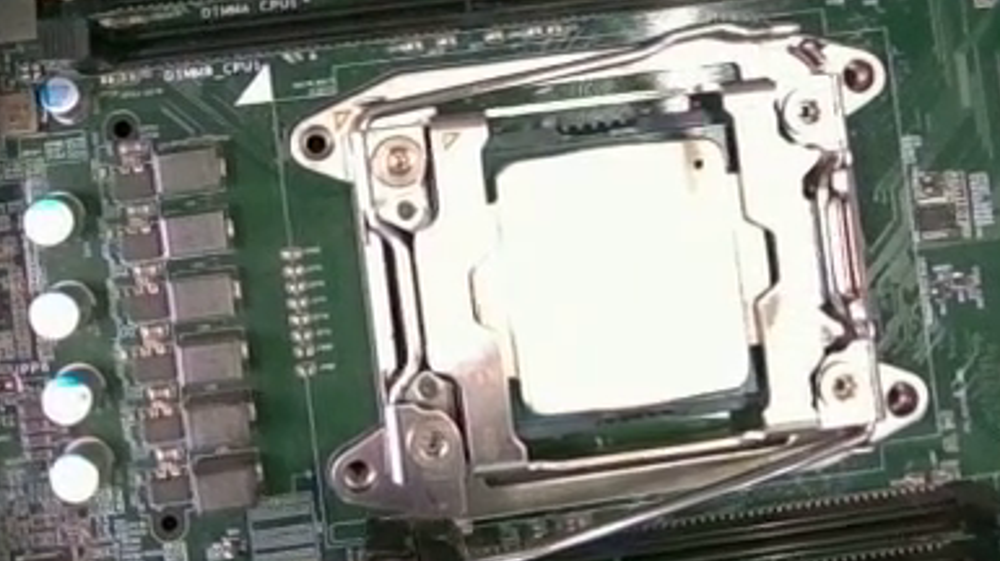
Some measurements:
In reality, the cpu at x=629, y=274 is 42 millimeters wide.
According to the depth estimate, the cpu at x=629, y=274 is 167 millimeters from the camera.
